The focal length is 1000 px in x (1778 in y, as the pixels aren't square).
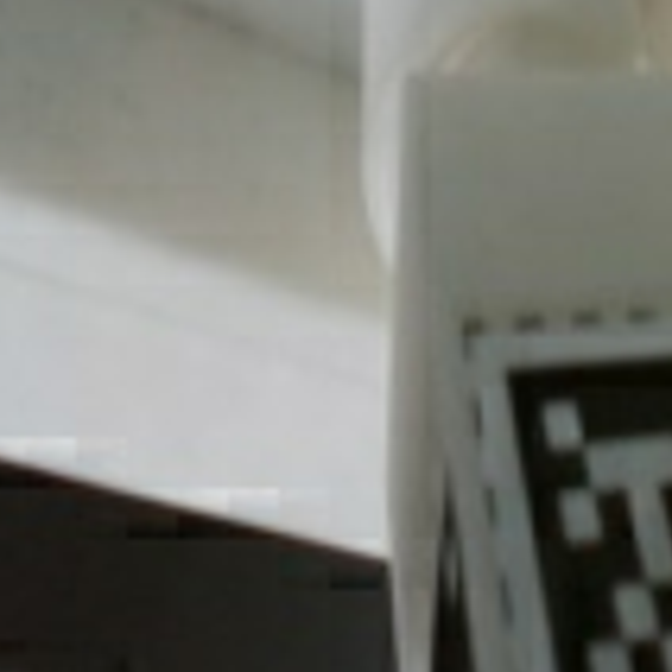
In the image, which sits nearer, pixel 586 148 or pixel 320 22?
pixel 586 148

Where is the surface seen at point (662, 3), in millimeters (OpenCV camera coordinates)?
(40, -23, 118)

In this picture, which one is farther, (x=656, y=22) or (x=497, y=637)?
(x=656, y=22)

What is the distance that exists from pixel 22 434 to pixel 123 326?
0.02 metres

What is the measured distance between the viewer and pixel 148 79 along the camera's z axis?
127mm

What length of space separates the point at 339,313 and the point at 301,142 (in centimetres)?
1.5

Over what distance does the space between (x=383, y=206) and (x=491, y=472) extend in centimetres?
3.7

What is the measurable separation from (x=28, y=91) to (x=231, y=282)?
2.6 cm

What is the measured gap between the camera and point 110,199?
119mm

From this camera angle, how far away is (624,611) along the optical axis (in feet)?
0.23

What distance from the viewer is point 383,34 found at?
10.7cm

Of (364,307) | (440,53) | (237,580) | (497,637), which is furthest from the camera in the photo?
(237,580)

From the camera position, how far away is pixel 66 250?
0.389ft

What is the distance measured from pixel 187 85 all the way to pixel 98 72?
10 mm

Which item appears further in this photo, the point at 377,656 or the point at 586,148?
the point at 377,656

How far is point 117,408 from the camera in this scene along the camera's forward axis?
131mm

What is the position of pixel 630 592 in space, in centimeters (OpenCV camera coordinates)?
(2.1, 1.1, 7.2)

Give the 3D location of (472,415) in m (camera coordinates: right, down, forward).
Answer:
(0.011, 0.004, 0.079)

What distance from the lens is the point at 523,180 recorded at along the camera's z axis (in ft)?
0.29

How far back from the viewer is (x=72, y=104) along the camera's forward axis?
4.82 inches

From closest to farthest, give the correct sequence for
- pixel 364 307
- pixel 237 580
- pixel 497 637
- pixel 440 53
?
1. pixel 497 637
2. pixel 440 53
3. pixel 364 307
4. pixel 237 580

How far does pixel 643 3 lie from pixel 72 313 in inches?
2.87

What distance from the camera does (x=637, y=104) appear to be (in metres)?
0.09
